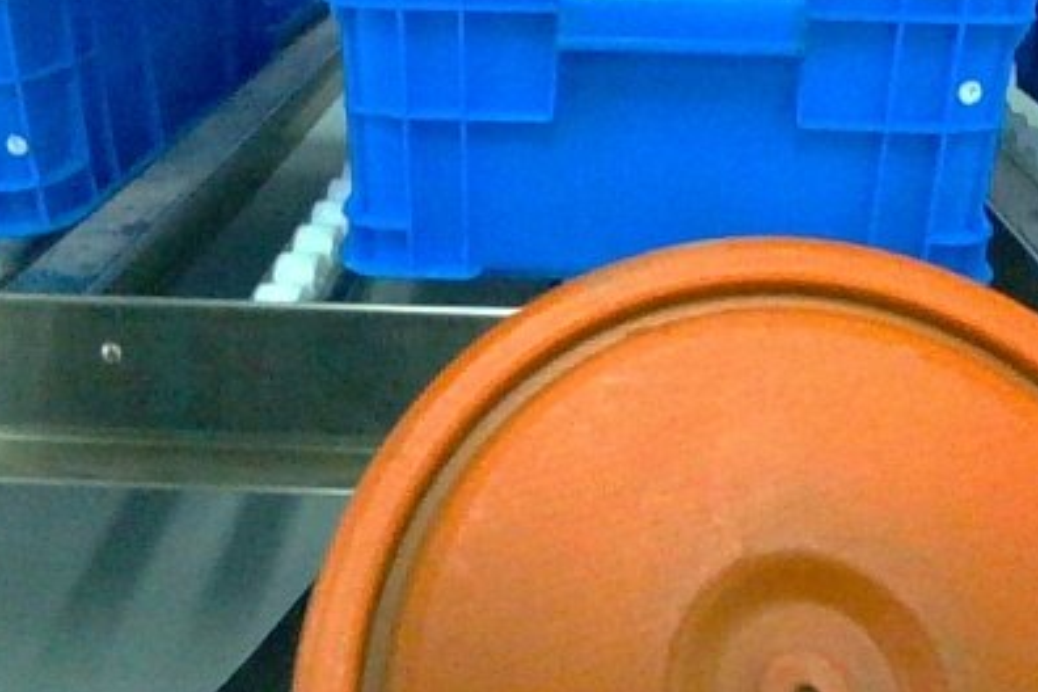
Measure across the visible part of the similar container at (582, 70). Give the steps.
Physical size: about 29.2 cm
Edge pixels: (347, 70), (1010, 70)
Size in the image = 1010 - 347 = 663 px
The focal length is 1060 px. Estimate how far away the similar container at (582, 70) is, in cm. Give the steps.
Depth = focal length * physical size / size in the image = 1060 * 29.2 / 663 = 46.7 cm
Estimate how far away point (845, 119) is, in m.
0.46
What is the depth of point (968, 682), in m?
0.08
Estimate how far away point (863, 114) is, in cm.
46.4
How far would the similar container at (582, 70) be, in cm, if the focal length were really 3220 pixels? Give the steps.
Depth = focal length * physical size / size in the image = 3220 * 29.2 / 663 = 141.8 cm
